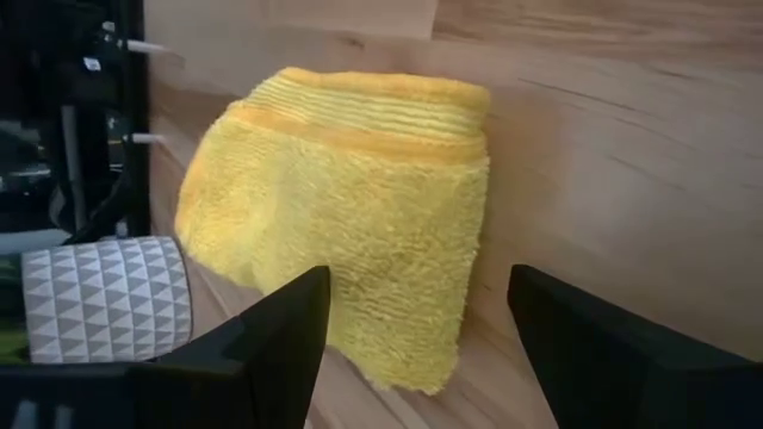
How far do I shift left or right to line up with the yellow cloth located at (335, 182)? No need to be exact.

Roughly 3 centimetres to the left for the yellow cloth located at (335, 182).

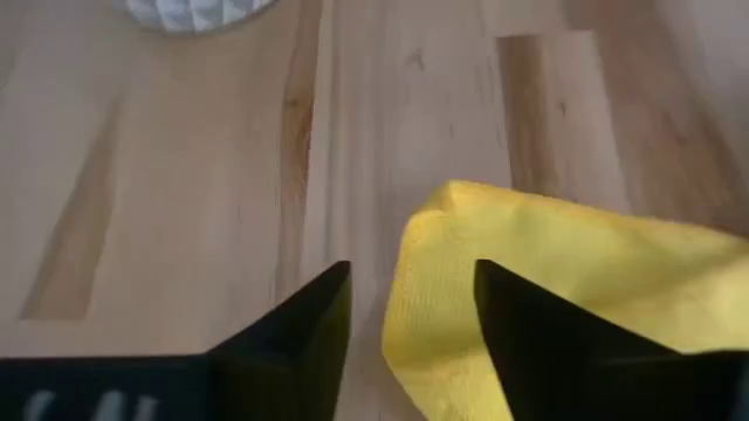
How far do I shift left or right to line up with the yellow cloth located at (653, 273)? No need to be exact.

Roughly 8 centimetres to the right for the yellow cloth located at (653, 273).

